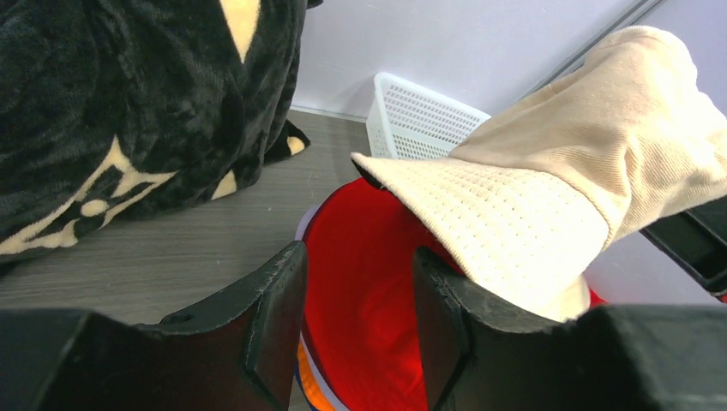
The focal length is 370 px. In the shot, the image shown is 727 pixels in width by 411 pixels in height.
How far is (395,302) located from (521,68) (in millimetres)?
731

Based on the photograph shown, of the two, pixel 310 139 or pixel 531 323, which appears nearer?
pixel 531 323

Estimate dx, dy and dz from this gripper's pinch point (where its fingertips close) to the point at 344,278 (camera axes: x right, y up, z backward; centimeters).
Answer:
(-1.3, -4.1, -15.7)

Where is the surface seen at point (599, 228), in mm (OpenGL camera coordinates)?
(98, -8, -152)

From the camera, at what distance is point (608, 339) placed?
3.5 cm

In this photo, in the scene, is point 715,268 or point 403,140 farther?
point 403,140

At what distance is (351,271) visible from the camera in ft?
0.992

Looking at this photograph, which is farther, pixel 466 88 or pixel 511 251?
pixel 466 88

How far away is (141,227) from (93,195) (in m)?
0.139

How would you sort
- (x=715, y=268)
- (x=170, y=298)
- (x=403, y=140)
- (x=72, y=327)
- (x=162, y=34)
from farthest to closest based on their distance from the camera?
(x=403, y=140)
(x=170, y=298)
(x=162, y=34)
(x=715, y=268)
(x=72, y=327)

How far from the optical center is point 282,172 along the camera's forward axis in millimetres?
593

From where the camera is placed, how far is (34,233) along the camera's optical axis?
29.3 cm

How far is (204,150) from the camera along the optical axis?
36.9 cm

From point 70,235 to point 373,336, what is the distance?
291 mm

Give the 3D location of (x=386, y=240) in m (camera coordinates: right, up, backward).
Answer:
(0.018, -0.025, -0.288)

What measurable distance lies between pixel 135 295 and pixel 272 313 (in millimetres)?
394

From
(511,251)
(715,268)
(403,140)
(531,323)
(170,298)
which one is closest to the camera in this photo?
(531,323)

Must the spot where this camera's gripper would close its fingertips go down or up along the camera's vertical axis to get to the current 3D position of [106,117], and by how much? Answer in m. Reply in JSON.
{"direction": "up", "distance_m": 0.085}

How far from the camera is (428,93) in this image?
75.6cm

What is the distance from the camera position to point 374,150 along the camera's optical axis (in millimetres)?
698

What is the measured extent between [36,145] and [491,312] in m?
0.299

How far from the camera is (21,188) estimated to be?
252mm

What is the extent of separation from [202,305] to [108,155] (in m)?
0.268

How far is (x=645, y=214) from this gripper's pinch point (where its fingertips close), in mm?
144

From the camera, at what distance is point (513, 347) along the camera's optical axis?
1.93 inches

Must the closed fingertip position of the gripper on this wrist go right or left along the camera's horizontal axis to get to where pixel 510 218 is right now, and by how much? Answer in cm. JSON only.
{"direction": "right", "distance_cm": 5.7}

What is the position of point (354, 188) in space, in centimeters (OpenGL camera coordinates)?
(-0.8, 1.8, -35.8)
